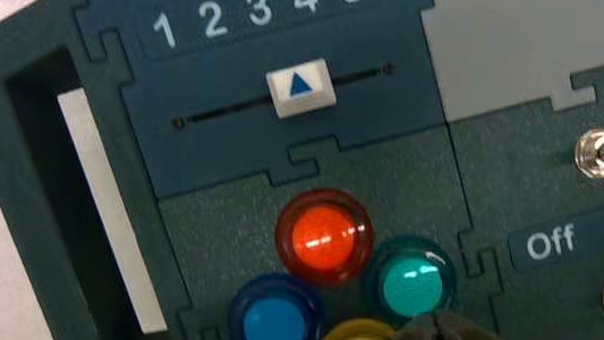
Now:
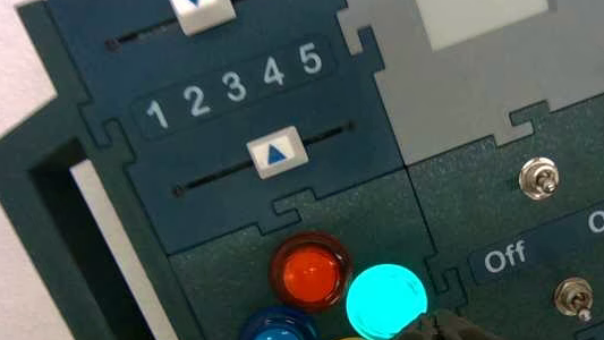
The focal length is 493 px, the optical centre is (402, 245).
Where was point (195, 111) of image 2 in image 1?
[210, 31]
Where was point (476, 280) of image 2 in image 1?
[515, 266]
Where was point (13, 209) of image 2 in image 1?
out of view
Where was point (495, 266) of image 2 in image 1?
[538, 252]
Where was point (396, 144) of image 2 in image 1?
[438, 96]
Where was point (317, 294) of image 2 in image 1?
[330, 263]
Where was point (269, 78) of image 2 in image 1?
[300, 2]
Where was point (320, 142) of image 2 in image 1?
[350, 83]
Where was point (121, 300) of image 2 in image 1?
[97, 253]
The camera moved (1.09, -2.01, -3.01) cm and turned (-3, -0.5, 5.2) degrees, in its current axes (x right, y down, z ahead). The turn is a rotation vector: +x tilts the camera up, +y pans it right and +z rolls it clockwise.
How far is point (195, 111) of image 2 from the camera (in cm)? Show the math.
Same point in image 1: (210, 31)
Lens distortion: small
Without the rotation = (210, 31) rotated by (3, 0.5, -5.2) degrees = (190, 19)
Shift in y = 19 - 111 = -92 px
Pixels from centre = 19 - 245 = -226 px
Depth = (focal length * move down - pixels from centre * move ahead) / shift = (493 * (-2.01) - (-226) * (-3.01)) / (-92) = (-990.93 - 680.26) / (-92) = -1671.19 / (-92) = 18.2 cm
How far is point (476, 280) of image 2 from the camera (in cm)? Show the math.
Same point in image 1: (515, 266)
Lens distortion: small
Without the rotation = (515, 266) rotated by (3, 0.5, -5.2) degrees = (520, 230)
Shift in y = 230 - 280 = -50 px
Pixels from centre = 230 - 245 = -15 px
Depth = (focal length * move down - pixels from centre * move ahead) / shift = (493 * (-2.01) - (-15) * (-3.01)) / (-50) = (-990.93 - 45.15) / (-50) = -1036.08 / (-50) = 20.7 cm
